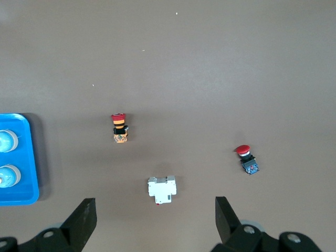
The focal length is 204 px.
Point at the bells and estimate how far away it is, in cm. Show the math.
Pixel: (8, 140)
Opposite edges: (9, 130), (9, 151)
Apparent size = 151 − 130 = 21 px
Actual size ≈ 5.8 cm
Depth = focal length × actual size ÷ apparent size = 204 × 5.8 ÷ 21 = 56.3 cm
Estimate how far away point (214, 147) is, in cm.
58.3
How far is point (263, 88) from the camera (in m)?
0.55
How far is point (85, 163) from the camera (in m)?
0.59
